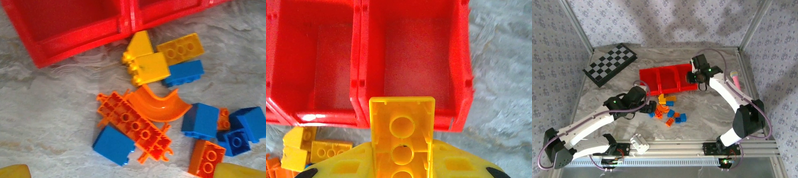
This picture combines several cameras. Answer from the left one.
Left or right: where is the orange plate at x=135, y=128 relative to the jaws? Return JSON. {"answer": "right"}
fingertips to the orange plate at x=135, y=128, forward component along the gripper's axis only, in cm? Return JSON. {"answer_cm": 12.4}
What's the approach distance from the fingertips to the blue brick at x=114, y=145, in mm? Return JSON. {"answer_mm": 98}
